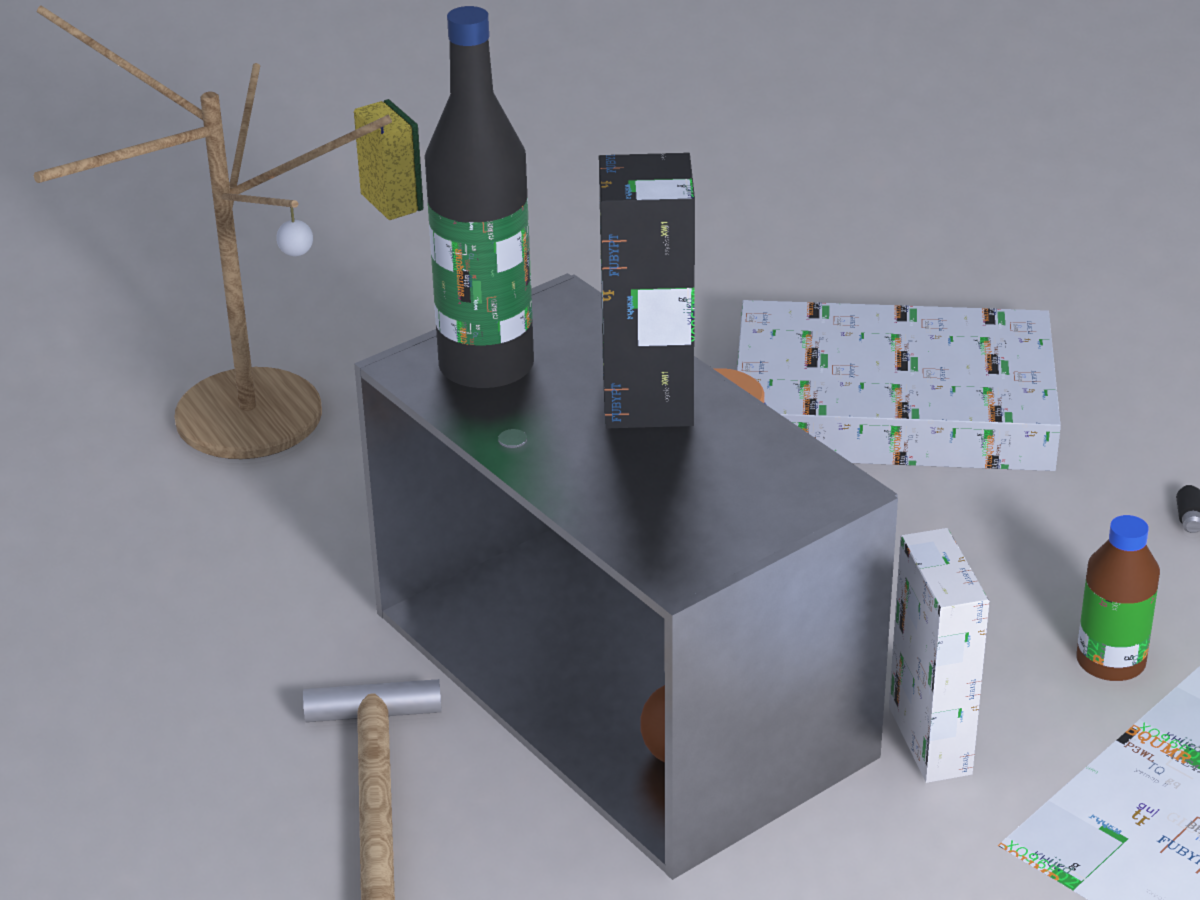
<question>I'm wondering how far the plug at (1189, 508) is from the bottle at (1119, 603).
a) 0.24 metres
b) 0.44 metres
c) 0.13 metres</question>
<answer>a</answer>
<question>Not the pixel distance, the real one: how far is the hammer at (374, 762) from the box at (937, 654)?
a) 0.93 metres
b) 0.21 metres
c) 0.44 metres
d) 1.94 metres</question>
<answer>c</answer>
<question>Please report the distance between the lens and the hammer at (374, 762).
a) 1.09 metres
b) 1.93 metres
c) 3.43 metres
d) 6.10 metres</question>
<answer>b</answer>
